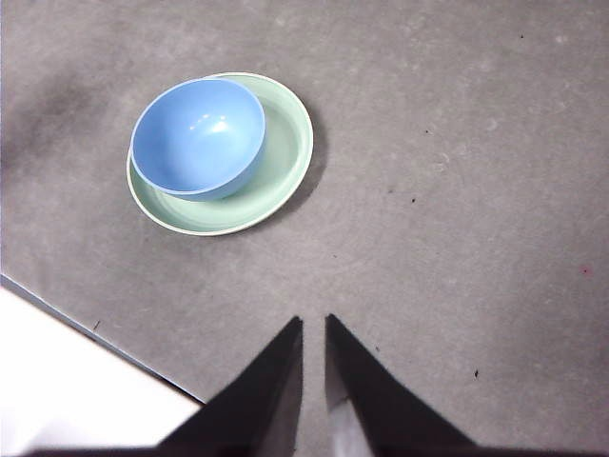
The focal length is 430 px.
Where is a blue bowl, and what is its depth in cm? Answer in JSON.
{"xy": [197, 138], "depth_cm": 47.2}
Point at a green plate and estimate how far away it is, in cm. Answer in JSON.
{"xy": [288, 140], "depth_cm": 45.7}
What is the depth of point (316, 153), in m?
0.459
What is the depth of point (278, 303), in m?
0.398
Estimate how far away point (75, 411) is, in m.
0.385
